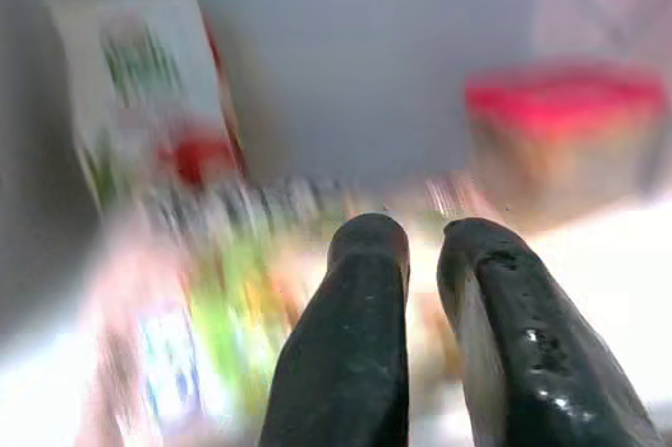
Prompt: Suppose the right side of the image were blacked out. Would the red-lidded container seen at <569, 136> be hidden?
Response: yes

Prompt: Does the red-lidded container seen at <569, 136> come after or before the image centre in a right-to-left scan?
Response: before

